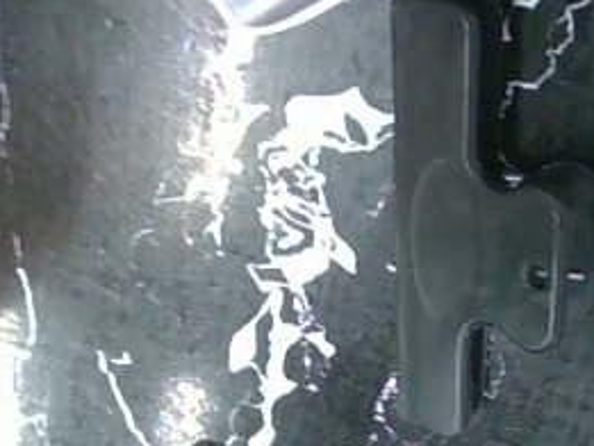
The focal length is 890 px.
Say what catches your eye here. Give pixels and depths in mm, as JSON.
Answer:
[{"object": "black handle", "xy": [485, 251], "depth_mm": 185}]

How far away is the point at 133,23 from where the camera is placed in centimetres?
21.3

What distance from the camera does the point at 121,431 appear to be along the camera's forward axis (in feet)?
0.874

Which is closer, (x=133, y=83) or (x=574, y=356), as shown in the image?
(x=574, y=356)

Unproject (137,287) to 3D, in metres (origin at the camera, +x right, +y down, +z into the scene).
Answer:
(-0.042, 0.018, 0.242)

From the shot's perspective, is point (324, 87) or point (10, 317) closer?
point (324, 87)

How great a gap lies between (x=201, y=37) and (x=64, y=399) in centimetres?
12.4

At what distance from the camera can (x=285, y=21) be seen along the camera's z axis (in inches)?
6.41

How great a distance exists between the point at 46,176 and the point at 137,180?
0.090ft

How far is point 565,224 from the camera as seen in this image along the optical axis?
0.170 metres

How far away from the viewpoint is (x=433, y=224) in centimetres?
19.3

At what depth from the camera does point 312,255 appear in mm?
217

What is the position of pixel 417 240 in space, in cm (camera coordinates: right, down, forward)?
(2.7, 0.4, 19.8)

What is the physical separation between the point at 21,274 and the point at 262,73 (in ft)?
0.326

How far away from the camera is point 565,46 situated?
17.6 centimetres

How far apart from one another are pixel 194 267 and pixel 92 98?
47 mm

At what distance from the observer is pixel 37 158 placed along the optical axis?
0.239 m

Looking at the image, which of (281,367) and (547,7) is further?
(281,367)
